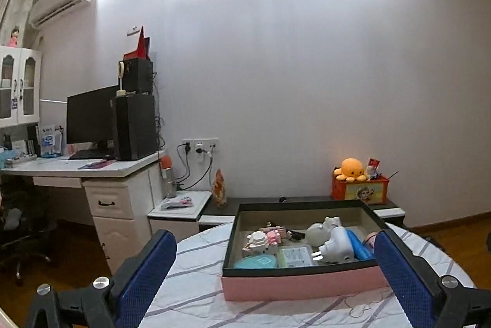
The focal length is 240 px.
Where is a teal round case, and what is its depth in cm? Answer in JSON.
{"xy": [257, 262], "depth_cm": 33.4}
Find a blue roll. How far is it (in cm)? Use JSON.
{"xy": [359, 244], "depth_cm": 36.5}
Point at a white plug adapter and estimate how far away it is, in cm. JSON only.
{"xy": [335, 244], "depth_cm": 36.1}
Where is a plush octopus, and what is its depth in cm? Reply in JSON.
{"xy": [351, 170], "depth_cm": 134.6}
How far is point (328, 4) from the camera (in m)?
1.330
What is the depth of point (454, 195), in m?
1.623
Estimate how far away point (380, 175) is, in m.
1.449
